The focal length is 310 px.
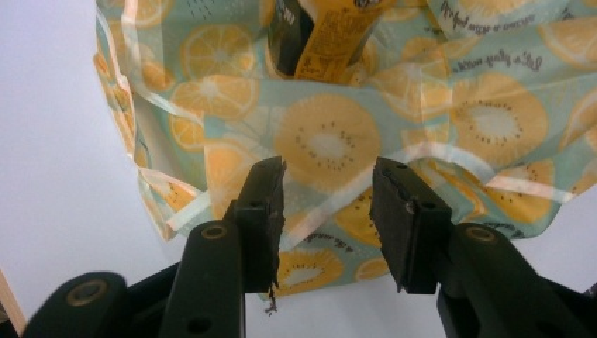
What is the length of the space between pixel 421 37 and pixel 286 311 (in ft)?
0.66

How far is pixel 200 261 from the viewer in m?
0.06

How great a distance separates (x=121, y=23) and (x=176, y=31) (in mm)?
28

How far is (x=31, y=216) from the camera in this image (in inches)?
7.24

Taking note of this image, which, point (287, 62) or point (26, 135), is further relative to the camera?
point (26, 135)

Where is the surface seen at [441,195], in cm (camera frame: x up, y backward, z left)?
(-1.2, -14.5, -6.8)

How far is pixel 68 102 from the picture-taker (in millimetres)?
194

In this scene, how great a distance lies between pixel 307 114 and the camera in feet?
0.47

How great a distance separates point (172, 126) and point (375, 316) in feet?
0.56

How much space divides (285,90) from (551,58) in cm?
11.9

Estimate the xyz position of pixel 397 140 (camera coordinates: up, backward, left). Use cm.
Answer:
(1.3, -14.0, -4.6)

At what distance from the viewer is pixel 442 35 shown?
197 millimetres

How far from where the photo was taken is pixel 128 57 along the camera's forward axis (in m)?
0.17

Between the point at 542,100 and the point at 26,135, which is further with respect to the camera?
the point at 26,135

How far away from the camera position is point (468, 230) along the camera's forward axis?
0.07 meters

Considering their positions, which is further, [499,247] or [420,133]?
[420,133]

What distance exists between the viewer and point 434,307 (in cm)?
20.4

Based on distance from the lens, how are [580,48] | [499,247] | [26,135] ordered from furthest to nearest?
[26,135] → [580,48] → [499,247]

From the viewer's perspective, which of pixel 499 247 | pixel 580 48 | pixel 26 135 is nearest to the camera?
pixel 499 247

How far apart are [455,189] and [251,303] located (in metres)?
0.14

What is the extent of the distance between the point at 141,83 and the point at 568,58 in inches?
8.38

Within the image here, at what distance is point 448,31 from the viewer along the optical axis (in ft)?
0.59

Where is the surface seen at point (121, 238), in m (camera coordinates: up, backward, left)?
(-0.043, -0.188, 0.109)
